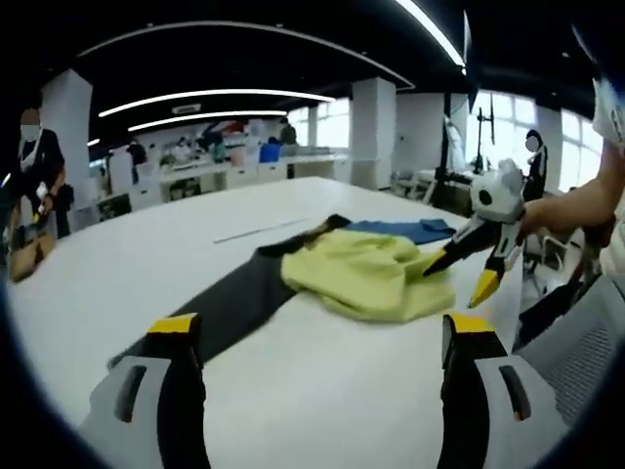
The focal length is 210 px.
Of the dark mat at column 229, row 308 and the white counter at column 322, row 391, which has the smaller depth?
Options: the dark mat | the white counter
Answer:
the white counter
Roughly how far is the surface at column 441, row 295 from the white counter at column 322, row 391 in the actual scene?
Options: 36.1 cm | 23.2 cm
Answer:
23.2 cm
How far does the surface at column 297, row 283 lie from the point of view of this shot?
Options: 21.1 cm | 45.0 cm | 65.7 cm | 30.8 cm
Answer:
30.8 cm
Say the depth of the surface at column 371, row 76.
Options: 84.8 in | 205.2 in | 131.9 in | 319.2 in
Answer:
131.9 in
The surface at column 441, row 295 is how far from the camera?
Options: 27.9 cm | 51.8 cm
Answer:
27.9 cm
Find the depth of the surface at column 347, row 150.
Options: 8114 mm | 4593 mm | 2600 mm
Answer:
4593 mm
